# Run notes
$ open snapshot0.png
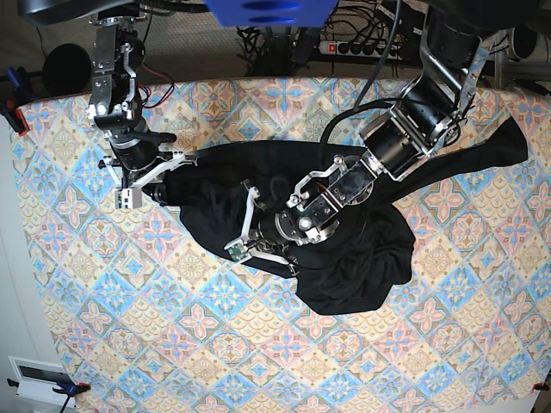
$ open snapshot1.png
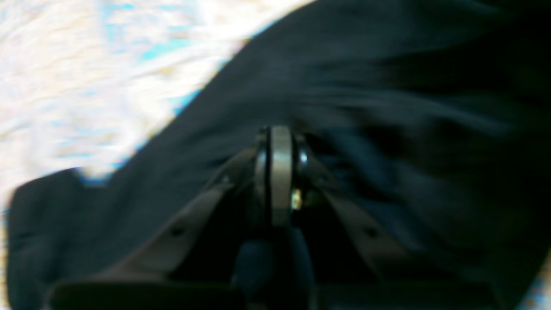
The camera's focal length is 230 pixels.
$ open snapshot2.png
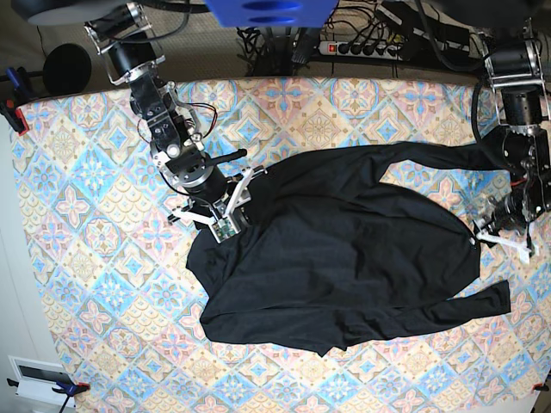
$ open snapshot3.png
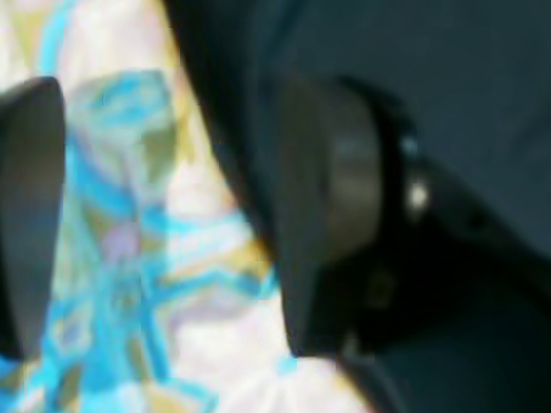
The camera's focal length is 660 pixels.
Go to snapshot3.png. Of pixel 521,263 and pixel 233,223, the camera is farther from pixel 233,223.
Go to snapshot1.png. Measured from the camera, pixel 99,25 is 7.3 in away.
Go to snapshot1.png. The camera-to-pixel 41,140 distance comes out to 7.6 in.
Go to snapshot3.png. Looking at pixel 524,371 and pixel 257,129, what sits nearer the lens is pixel 524,371.
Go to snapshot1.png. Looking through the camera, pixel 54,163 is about 7.5 in away.
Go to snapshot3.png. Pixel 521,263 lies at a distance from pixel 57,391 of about 5.3 in.
